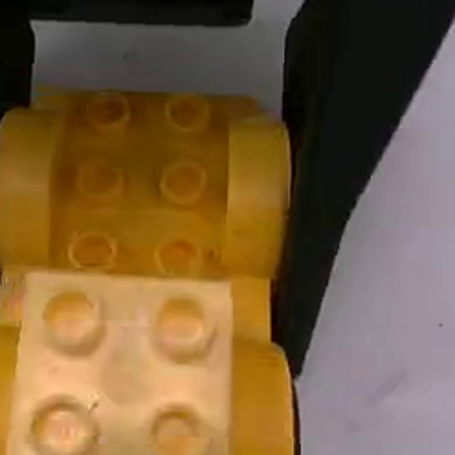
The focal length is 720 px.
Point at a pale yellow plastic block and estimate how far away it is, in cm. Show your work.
Position in the image: (122, 382)
Endpoints: (10, 428), (228, 438)
Apparent size = sqrt((228 - 10)^2 + (438 - 428)^2) = 218 px
Real size ≈ 3.1 cm
Depth = focal length * real size / apparent size = 720 * 3.1 / 218 = 10.2 cm
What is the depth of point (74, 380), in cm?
10.4
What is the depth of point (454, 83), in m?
0.180
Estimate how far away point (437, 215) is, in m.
0.164
